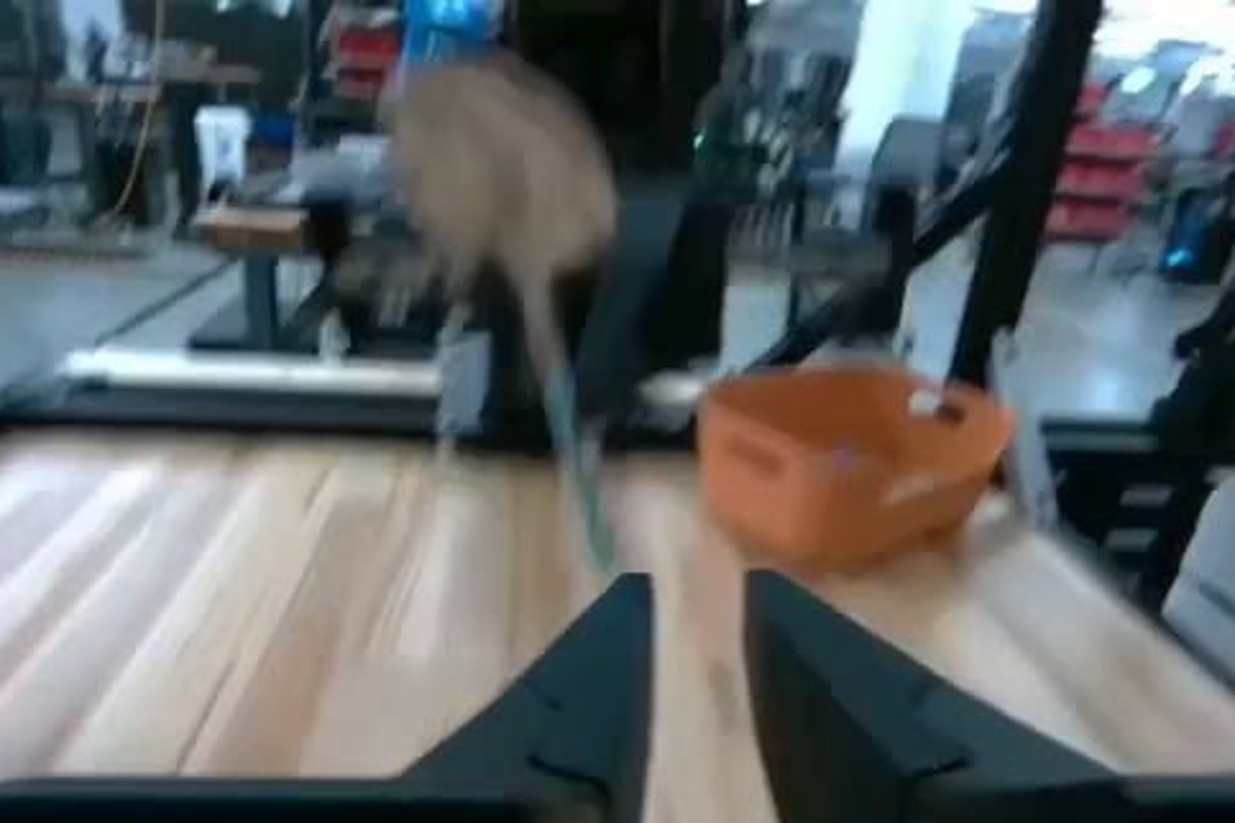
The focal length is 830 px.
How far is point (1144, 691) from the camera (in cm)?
41.6
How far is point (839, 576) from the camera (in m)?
0.497
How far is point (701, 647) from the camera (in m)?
0.422
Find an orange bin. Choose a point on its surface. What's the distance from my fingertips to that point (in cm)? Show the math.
Where the fingertips would meet: at (708, 612), depth ≈ 11.0 cm
Orange bin: at (857, 484), depth ≈ 46.0 cm
Forward = object depth − fingertip depth = 46.0 − 11.0 = 35.0 cm
Right of the fingertips ≈ 11.5 cm
Down from the fingertips ≈ -1.0 cm
Total distance = √(forward² + right² + down²) = √(35.0² + 11.5² + (-1.0)²) = 36.9 cm
